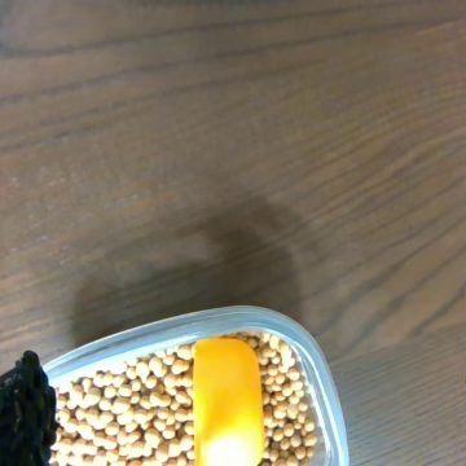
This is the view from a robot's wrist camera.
the scoop distance (gripper tips) (metres): 0.097
gap fingertips the beans (metres): 0.138
fingertip distance (the tub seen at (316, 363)) (metres): 0.120
